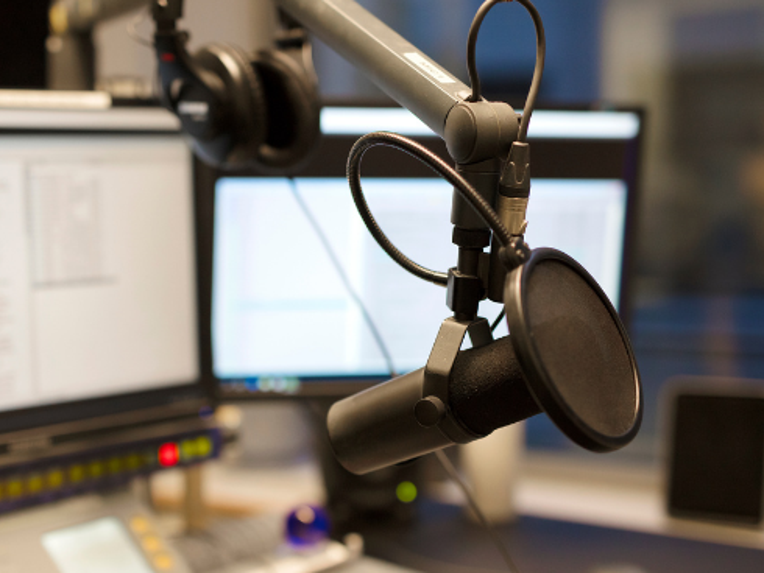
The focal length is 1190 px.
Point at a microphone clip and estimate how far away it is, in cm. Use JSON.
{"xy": [442, 374], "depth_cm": 75.8}
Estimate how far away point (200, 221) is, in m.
1.302
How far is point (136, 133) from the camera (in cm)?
123.2
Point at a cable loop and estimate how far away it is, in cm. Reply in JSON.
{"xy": [440, 172], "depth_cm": 73.7}
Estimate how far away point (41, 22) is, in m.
1.357
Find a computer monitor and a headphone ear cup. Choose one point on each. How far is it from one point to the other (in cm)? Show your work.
Computer monitor: at (342, 262), depth ≈ 138.4 cm
Headphone ear cup: at (236, 103), depth ≈ 102.9 cm
Offset across the image ≈ 15.5 cm
Depth offset = 138.4 − 102.9 = 35.5 cm
Total distance = √(offset across the image² + depth offset²) = √(15.5² + 35.5²) = 38.7 cm
